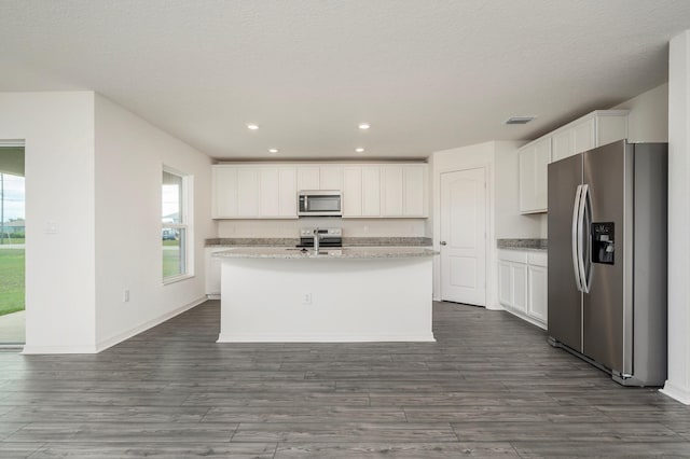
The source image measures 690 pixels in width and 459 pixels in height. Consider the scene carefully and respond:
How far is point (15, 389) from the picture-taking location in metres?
2.41

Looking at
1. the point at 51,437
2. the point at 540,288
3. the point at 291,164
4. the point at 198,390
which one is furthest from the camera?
the point at 291,164

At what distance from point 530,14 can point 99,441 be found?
3.46 m

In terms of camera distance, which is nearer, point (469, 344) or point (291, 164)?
point (469, 344)

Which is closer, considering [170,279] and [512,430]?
[512,430]

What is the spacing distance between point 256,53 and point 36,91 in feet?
7.63

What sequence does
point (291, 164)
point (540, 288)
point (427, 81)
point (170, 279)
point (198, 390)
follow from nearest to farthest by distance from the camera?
point (198, 390) → point (427, 81) → point (540, 288) → point (170, 279) → point (291, 164)

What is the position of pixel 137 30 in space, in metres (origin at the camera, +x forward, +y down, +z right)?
(2.14, -1.27, -1.33)

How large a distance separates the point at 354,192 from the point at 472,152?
2.02 metres

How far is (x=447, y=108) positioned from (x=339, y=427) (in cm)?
311

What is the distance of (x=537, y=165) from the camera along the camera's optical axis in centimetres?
435

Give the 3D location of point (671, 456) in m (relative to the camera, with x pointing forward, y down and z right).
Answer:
(1.69, 1.15, 1.65)

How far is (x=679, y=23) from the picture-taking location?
212 cm

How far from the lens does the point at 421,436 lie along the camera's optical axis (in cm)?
184

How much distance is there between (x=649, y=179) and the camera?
238 cm

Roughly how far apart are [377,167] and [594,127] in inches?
125

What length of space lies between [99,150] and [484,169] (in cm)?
478

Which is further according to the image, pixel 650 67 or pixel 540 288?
pixel 540 288

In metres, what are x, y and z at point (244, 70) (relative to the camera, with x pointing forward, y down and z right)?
(2.66, -1.27, -0.80)

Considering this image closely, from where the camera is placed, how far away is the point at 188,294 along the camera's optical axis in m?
4.96

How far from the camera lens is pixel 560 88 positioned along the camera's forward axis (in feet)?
10.0

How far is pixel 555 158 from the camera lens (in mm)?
3943

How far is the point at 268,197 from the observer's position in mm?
5906
